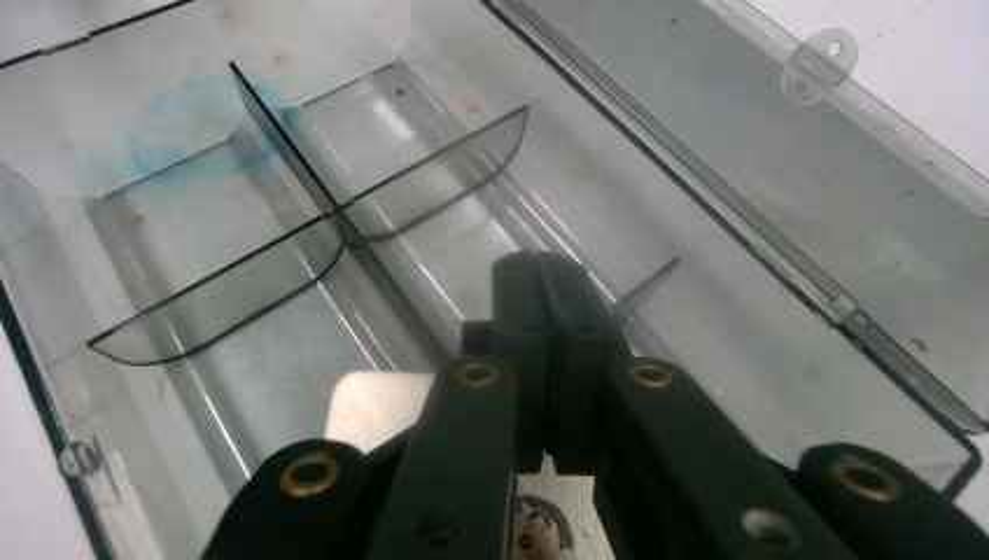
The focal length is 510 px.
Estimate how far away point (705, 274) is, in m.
0.15
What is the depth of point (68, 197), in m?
0.15
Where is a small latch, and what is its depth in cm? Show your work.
Location: (819, 66)
Edges: (801, 47), (835, 82)
Size in pixels = √((835 − 801)² + (82 − 47)²) = 49 px
Actual size ≈ 2.0 cm
Depth = focal length × actual size ÷ size in pixels = 510 × 2.0 ÷ 49 = 20.8 cm
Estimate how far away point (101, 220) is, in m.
0.14
